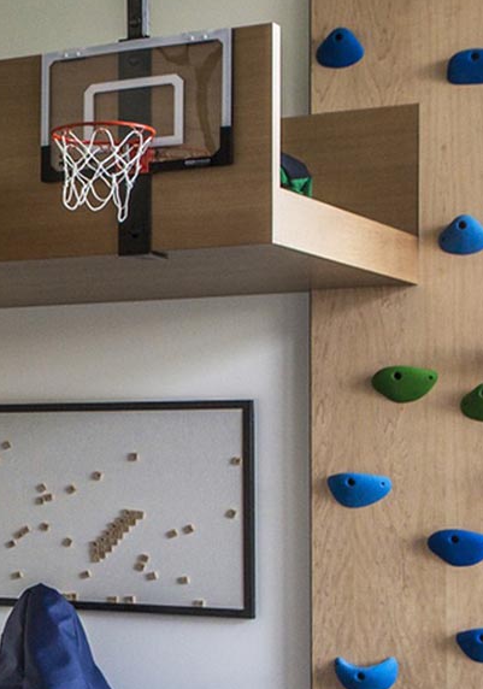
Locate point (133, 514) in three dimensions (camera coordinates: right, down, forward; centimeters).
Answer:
(-32, 50, 436)

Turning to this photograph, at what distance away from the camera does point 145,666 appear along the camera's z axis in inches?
170

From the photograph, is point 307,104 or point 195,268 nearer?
point 195,268

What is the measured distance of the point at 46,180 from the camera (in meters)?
3.36

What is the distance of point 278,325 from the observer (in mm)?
4197

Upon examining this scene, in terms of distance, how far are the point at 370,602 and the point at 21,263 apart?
134 centimetres

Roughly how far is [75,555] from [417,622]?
3.64ft

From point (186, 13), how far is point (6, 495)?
154cm

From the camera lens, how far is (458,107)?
3.97m

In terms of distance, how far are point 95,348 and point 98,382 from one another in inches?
4.0

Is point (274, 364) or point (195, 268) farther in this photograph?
point (274, 364)

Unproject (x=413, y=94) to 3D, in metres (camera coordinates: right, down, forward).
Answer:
(0.46, -0.67, 4.04)

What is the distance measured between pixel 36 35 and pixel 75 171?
154cm

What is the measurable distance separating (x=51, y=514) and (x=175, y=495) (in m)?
0.43

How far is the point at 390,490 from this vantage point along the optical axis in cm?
397

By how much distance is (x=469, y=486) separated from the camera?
3.88 meters

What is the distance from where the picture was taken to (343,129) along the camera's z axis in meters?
4.10

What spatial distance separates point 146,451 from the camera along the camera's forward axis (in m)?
4.36

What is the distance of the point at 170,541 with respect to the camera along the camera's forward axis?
430 cm

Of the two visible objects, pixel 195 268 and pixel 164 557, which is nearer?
pixel 195 268

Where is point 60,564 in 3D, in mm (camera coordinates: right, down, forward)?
(-542, 659, 4480)
